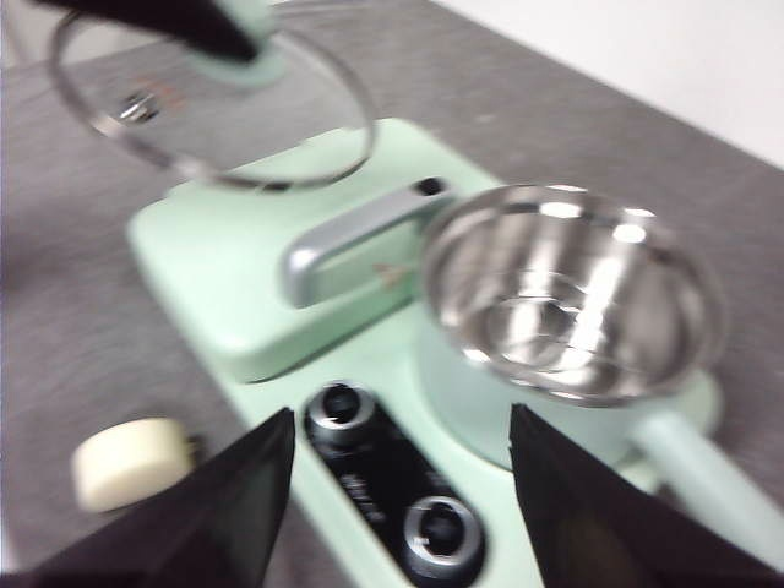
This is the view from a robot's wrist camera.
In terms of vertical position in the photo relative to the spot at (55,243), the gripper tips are further down.
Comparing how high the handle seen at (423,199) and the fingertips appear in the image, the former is higher.
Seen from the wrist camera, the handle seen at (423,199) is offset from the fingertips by 14 mm to the right.
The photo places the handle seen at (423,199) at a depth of 359 mm.
